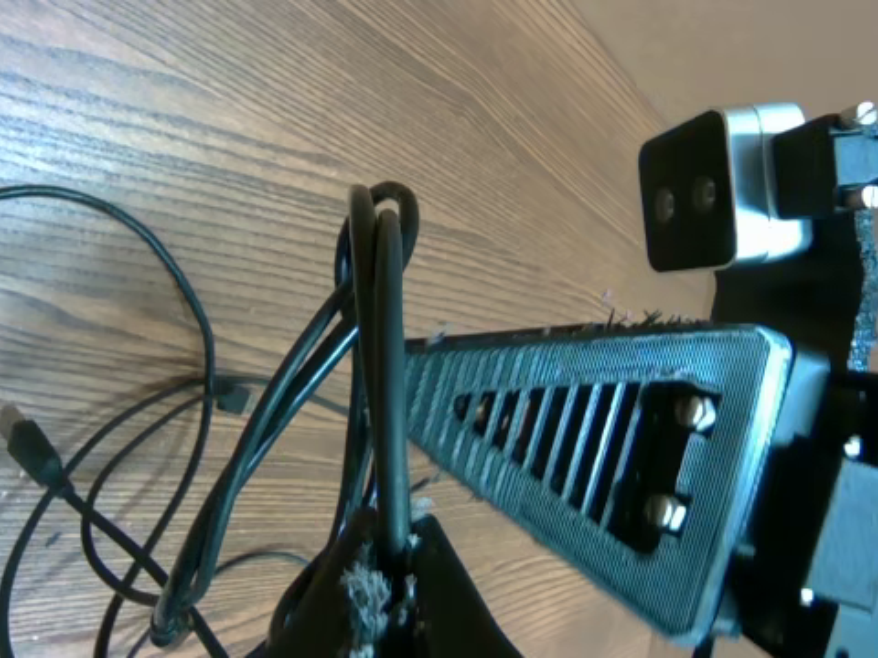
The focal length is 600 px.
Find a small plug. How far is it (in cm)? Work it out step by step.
Pixel: (30, 446)
Endpoints: (1, 410), (60, 487)
Apparent size = √((60 − 1)² + (487 − 410)²) = 97 px
Real size ≈ 4.4 cm
Distance = focal length × real size ÷ apparent size = 600 × 4.4 ÷ 97 = 27.2 cm
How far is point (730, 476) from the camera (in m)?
0.11
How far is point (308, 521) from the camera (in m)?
0.39
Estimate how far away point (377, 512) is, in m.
0.08
